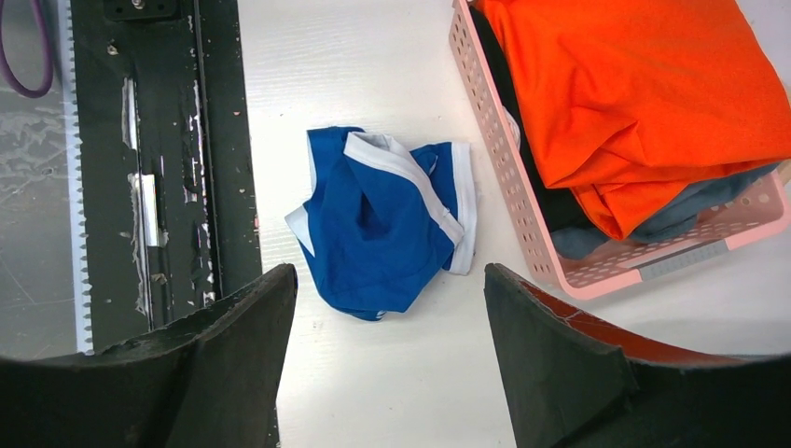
Would moving right or moving left take the gripper away from the pink basket at (751, 218)?
Answer: left
Does the distance from the fingertips to the orange garment at (655, 109), in a straight line, come to at most 20 cm? (Y/N)
Answer: N.
relative to the pink basket at (751, 218), is the orange garment at (655, 109) down or up in the photo
Answer: up
